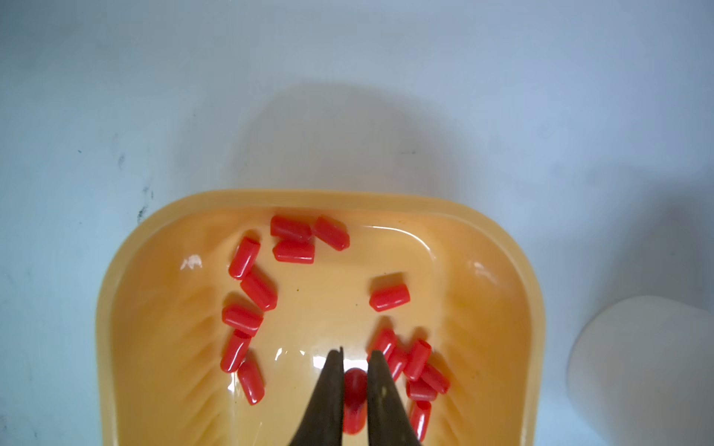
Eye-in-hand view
1. Is the yellow tray near (x=127, y=270) inside 4.9 centimetres of the manipulator's finger tips? Reply YES or NO.
NO
